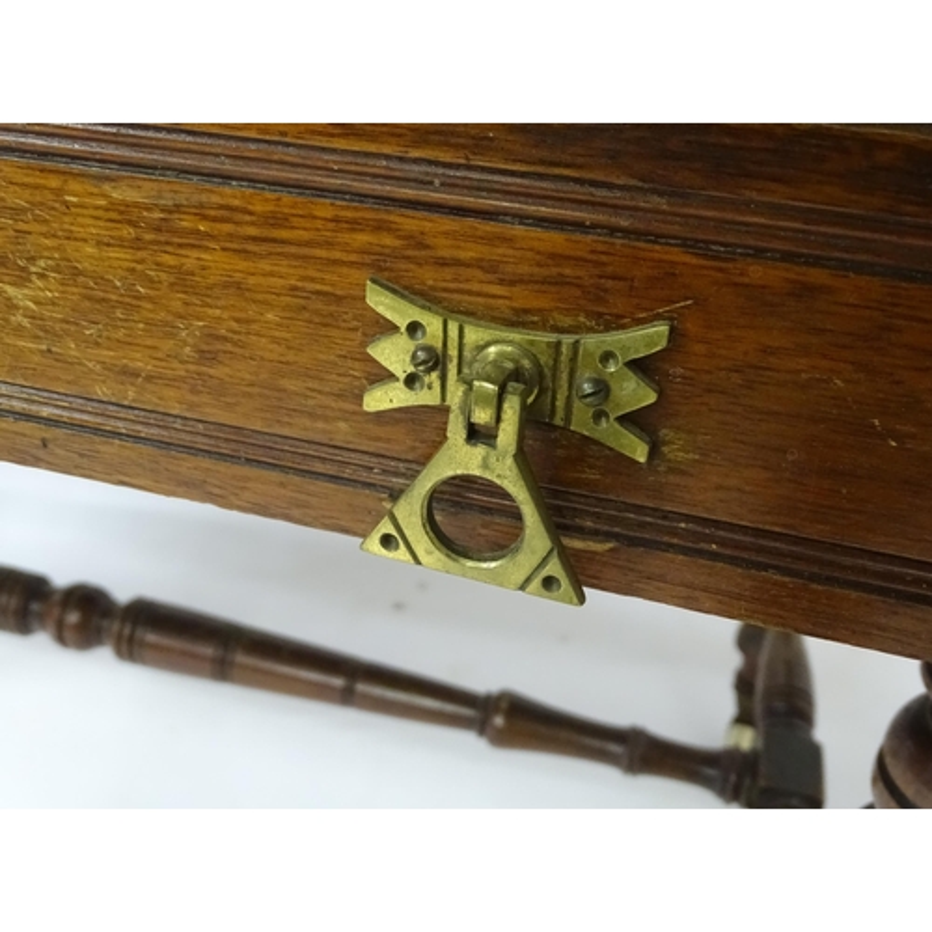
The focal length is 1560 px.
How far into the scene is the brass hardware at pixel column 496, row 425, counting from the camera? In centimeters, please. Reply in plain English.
The brass hardware at pixel column 496, row 425 lies at roughly 36.7 cm from the camera.
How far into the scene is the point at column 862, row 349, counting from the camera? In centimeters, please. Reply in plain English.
The z-distance from the camera to the point at column 862, row 349 is 34.7 cm.
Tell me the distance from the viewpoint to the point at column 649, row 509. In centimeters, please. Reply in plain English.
The estimated depth of the point at column 649, row 509 from the camera is 39.4 cm.
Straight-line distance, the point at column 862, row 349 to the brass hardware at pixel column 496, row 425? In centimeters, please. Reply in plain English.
A string stretched from the point at column 862, row 349 to the brass hardware at pixel column 496, row 425 would measure 8.5 cm.
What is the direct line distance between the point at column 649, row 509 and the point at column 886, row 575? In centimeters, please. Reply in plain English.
Measured in 3D, the distance from the point at column 649, row 509 to the point at column 886, row 575 is 6.0 cm.
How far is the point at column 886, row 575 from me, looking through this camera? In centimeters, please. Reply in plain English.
The point at column 886, row 575 sits 38.6 cm from the camera.
